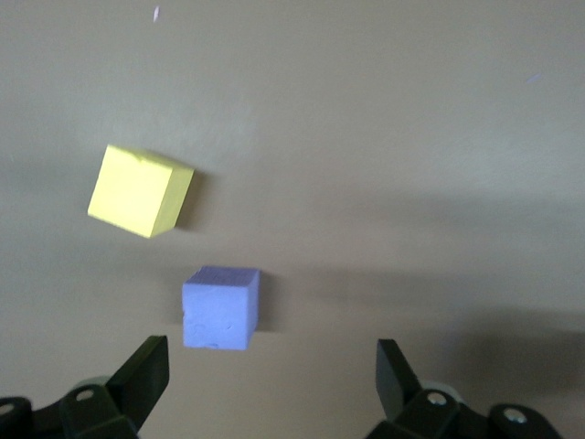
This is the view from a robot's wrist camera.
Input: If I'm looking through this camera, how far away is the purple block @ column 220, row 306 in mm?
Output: 317
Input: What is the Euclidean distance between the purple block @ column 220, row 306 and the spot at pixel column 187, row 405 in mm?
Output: 159
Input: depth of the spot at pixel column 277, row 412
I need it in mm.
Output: 391
